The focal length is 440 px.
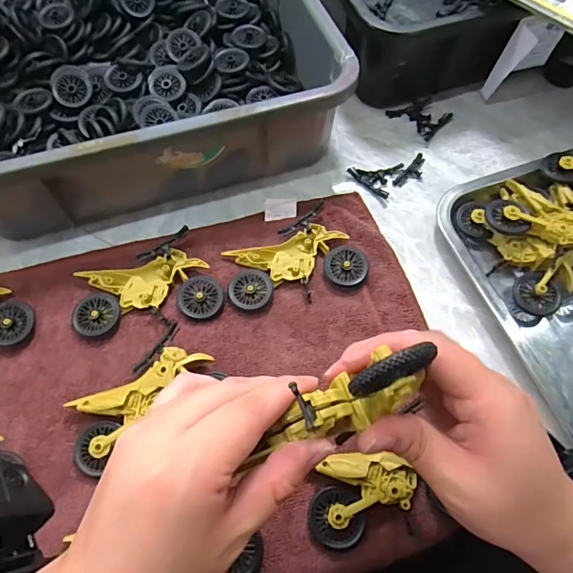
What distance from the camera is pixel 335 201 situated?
423mm

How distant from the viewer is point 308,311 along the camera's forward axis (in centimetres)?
37.1

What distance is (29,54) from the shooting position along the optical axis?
0.47 meters

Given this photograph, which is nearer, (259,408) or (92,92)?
(259,408)

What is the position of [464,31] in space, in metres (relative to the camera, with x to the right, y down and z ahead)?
(0.167, -0.238, 0.415)

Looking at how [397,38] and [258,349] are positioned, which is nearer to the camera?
[258,349]

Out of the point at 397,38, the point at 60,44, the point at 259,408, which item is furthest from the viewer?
the point at 60,44

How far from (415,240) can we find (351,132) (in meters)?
0.14

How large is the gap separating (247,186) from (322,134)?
87 millimetres

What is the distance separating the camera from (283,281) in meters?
0.38

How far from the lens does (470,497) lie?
191 mm

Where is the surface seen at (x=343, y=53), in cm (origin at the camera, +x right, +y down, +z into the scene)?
(4.9, -19.8, 37.7)

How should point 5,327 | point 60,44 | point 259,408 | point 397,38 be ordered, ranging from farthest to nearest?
point 60,44, point 397,38, point 5,327, point 259,408

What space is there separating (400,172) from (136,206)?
0.846 ft

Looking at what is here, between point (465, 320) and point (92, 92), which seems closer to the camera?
point (465, 320)

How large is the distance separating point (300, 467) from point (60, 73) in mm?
454

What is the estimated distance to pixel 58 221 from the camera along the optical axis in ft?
1.29

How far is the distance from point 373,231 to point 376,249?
0.02m

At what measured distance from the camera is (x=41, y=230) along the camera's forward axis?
1.312 ft

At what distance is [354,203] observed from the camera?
0.42 metres

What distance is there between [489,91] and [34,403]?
20.55 inches

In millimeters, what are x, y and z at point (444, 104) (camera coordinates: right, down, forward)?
(174, -200, 488)

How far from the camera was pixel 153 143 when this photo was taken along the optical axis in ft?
1.15
